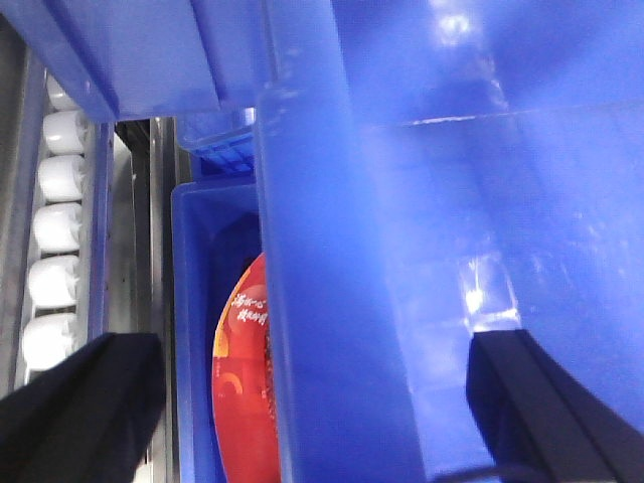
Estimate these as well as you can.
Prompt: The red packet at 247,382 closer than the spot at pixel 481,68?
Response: no

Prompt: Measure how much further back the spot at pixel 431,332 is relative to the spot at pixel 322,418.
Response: approx. 19 cm

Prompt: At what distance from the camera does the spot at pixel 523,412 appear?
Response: approx. 8 cm

